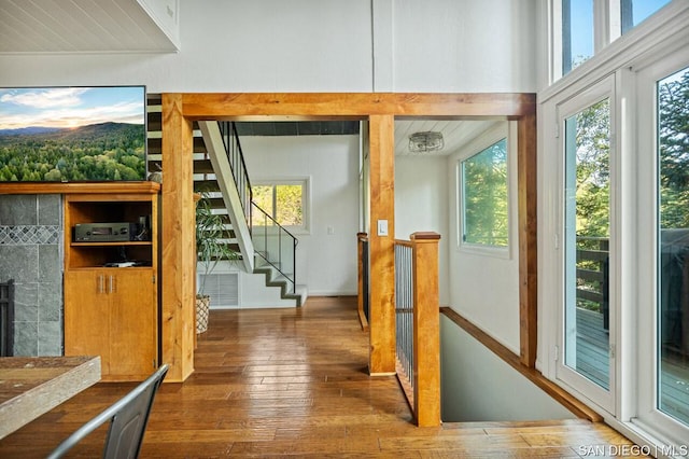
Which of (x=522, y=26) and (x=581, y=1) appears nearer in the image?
(x=581, y=1)

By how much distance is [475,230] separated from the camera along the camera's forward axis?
478cm

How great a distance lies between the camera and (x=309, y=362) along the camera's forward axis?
127 inches

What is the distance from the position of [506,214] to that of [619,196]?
1884mm

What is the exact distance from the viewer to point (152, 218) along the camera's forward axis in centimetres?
286

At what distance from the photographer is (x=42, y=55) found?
290cm

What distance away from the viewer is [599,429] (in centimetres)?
215

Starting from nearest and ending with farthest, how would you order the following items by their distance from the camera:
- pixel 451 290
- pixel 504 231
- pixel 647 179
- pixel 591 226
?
pixel 647 179 < pixel 591 226 < pixel 504 231 < pixel 451 290

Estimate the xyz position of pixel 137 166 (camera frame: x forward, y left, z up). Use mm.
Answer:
(2850, 1535, 466)

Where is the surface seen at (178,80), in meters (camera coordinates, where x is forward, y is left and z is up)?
(2.90, 1.25, 1.12)

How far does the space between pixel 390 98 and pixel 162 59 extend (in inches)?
68.7

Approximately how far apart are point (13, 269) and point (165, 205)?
116 centimetres

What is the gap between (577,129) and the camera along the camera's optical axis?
2500mm

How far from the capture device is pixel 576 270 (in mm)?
2521

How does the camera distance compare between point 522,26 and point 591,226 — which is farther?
point 522,26

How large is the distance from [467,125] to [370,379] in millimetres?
2768

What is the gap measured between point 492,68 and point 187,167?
8.03ft

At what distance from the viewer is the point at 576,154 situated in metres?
2.52

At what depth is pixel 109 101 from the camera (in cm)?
282

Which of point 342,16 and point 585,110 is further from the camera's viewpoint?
point 342,16

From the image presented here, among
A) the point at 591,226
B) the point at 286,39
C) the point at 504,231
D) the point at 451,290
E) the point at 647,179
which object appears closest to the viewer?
the point at 647,179

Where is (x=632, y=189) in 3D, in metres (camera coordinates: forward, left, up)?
(2.04, -1.52, 0.21)

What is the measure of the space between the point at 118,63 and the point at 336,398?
2920mm
